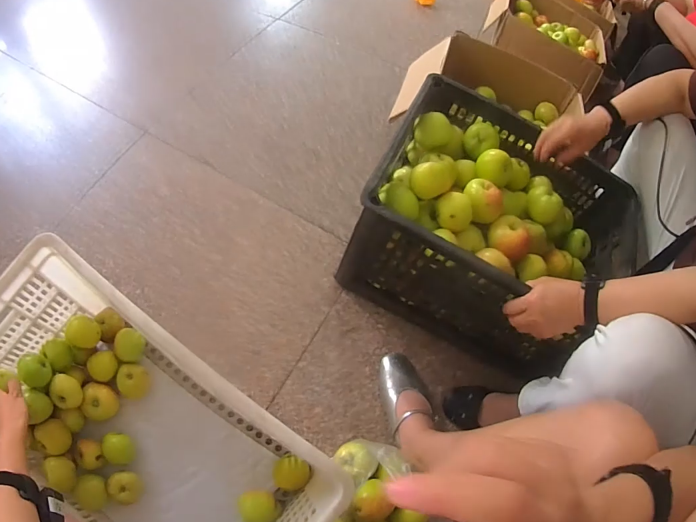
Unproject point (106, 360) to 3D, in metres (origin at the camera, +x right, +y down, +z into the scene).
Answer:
(-0.395, 0.181, 0.589)

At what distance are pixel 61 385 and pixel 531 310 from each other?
2.308 ft

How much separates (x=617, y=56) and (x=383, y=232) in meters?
1.271

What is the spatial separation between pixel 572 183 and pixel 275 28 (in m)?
0.971

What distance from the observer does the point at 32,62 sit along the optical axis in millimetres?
961

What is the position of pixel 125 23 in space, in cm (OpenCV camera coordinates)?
(-76.6, -82.5, 110.0)

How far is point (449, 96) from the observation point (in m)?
0.702

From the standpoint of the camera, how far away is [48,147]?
2.669ft

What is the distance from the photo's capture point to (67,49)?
100.5 cm

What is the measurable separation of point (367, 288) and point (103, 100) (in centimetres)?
86.0

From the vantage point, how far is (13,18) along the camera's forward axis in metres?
1.076

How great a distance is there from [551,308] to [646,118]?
396 mm

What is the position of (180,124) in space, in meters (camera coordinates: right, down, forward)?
(-0.408, -0.332, 0.901)

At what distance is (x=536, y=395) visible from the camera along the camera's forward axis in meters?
0.552

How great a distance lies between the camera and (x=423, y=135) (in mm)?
681

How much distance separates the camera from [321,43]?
3.588 feet

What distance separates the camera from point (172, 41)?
105.2 cm
